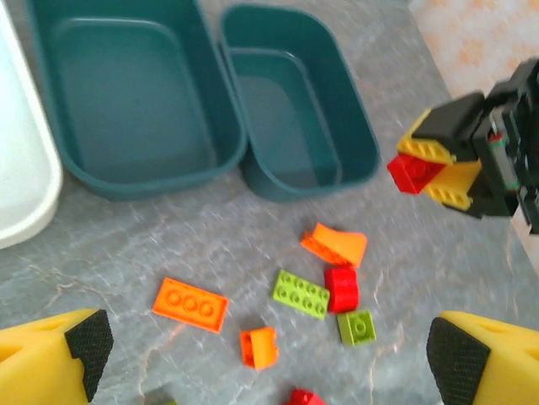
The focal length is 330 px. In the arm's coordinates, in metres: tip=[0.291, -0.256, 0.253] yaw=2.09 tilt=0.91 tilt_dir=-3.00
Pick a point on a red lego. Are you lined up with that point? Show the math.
Red lego: at (413, 173)
Where the gripper would land if lowered straight down: (157, 331)
Gap right in the picture: about 0.176 m
Gap up in the picture: about 0.124 m
Picture right, in the arm's axes = (cos(yaw), sin(yaw)) = (cos(2.09), sin(2.09)) = (-0.496, 0.868)
Picture up, in the arm's axes = (-sin(yaw), cos(yaw)) = (-0.868, -0.496)
Move = gap right * picture right + gap up * picture up = 0.176 * (-0.496, 0.868) + 0.124 * (-0.868, -0.496) = (-0.195, 0.091) m
Goal = tip + move = (0.291, -0.256) + (-0.195, 0.091) = (0.096, -0.165) m
Length of the move = sqrt((-0.195)^2 + 0.091^2) = 0.215 m
Lined up (within 0.02 m)? 0.215 >= 0.02, so no
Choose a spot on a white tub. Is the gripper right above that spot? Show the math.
White tub: at (30, 169)
Where the gripper would land if lowered straight down: (157, 331)
Gap right in the picture: about -0.127 m
Gap up in the picture: about 0.137 m
Picture right, in the arm's axes = (cos(yaw), sin(yaw)) = (cos(2.09), sin(2.09)) = (-0.496, 0.868)
Picture up, in the arm's axes = (-sin(yaw), cos(yaw)) = (-0.868, -0.496)
Move = gap right * picture right + gap up * picture up = -0.127 * (-0.496, 0.868) + 0.137 * (-0.868, -0.496) = (-0.056, -0.178) m
Goal = tip + move = (0.291, -0.256) + (-0.056, -0.178) = (0.235, -0.434) m
Length of the move = sqrt((-0.056)^2 + (-0.178)^2) = 0.187 m
Lined up (within 0.02 m)? 0.187 >= 0.02, so no
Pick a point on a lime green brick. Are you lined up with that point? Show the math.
Lime green brick: at (295, 291)
Where the gripper would land if lowered straight down: (157, 331)
Gap right in the picture: about 0.136 m
Gap up in the picture: about 0.041 m
Picture right, in the arm's axes = (cos(yaw), sin(yaw)) = (cos(2.09), sin(2.09)) = (-0.496, 0.868)
Picture up, in the arm's axes = (-sin(yaw), cos(yaw)) = (-0.868, -0.496)
Move = gap right * picture right + gap up * picture up = 0.136 * (-0.496, 0.868) + 0.041 * (-0.868, -0.496) = (-0.103, 0.098) m
Goal = tip + move = (0.291, -0.256) + (-0.103, 0.098) = (0.188, -0.158) m
Length of the move = sqrt((-0.103)^2 + 0.098^2) = 0.142 m
Lined up (within 0.02 m)? 0.142 >= 0.02, so no
